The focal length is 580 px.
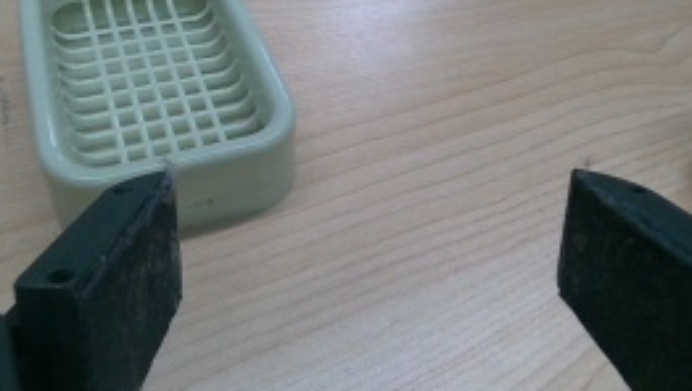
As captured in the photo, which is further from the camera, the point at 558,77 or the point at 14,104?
the point at 558,77

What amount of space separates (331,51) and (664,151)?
15.4 cm

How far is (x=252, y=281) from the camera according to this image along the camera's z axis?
19.1 centimetres

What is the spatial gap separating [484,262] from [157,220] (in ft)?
0.479

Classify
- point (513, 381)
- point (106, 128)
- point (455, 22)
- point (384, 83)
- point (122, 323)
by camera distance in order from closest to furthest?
point (122, 323) < point (513, 381) < point (106, 128) < point (384, 83) < point (455, 22)

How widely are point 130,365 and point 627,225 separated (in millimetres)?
73

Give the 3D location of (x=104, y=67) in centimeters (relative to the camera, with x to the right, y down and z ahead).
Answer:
(-9.5, -5.0, 21.8)

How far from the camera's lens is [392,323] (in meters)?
0.189

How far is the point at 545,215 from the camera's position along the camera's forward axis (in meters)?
0.225

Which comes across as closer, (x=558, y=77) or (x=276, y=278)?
(x=276, y=278)

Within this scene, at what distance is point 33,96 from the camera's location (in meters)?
0.184

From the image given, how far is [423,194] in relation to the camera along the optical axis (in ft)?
0.734

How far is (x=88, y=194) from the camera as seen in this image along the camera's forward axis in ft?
0.552

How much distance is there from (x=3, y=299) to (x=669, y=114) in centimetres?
28.5

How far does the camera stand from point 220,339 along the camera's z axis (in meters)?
0.177

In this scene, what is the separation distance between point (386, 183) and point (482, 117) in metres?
0.061

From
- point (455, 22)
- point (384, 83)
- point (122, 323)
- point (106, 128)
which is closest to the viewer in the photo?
point (122, 323)

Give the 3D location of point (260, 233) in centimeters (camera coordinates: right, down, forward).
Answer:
(-3.1, 1.3, 20.2)

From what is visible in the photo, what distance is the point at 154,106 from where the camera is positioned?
209mm

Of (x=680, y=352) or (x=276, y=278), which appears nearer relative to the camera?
(x=680, y=352)

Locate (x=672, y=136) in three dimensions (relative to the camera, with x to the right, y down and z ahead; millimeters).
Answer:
(146, -27, 264)

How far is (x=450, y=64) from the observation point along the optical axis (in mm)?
274

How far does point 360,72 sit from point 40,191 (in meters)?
0.143
